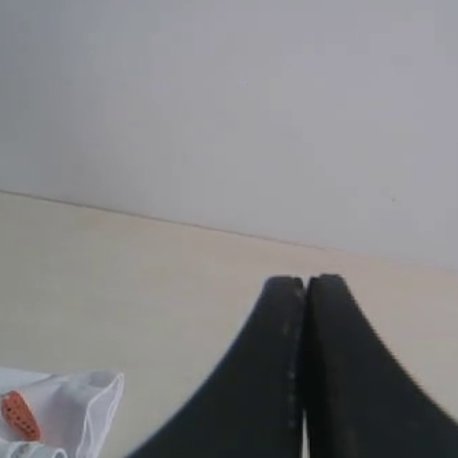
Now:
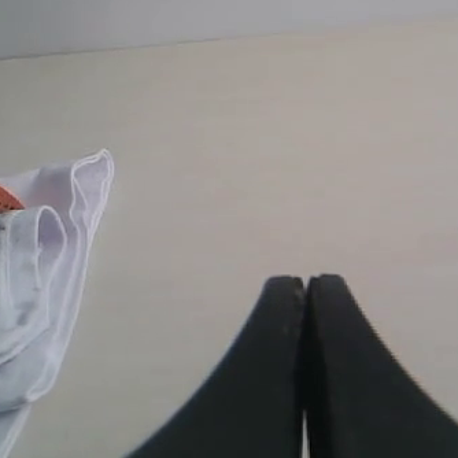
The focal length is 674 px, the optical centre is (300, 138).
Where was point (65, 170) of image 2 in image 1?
[82, 402]
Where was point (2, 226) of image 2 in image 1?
out of view
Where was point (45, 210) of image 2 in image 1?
[59, 454]
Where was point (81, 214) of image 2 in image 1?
[85, 452]
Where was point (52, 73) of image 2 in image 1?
[92, 237]
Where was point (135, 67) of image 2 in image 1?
[165, 252]
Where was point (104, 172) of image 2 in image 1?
[114, 396]
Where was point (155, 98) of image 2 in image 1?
[176, 299]
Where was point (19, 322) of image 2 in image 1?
out of view
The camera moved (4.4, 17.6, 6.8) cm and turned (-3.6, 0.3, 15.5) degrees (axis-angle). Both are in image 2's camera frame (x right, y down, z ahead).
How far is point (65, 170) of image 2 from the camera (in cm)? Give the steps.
Match in image 1: (82, 402)
Lens distortion: small
With the camera's turn undone = (82, 402) rotated by (3.6, -0.3, -15.5) degrees = (155, 403)
Parallax in y = 403 − 170 = 233 px
Pixels from centre = 403 − 138 = 265 px
Depth = (focal length × move down − pixels from centre × move ahead) ÷ parallax = (674 × 17.6 − 265 × 6.8) ÷ 233 = (11862.4 − 1802) ÷ 233 = 10060.4 ÷ 233 = 43.2 cm
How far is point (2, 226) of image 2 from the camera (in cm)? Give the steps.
Match in image 1: out of view, so can't triangulate
Depth ≈ 38.8 cm
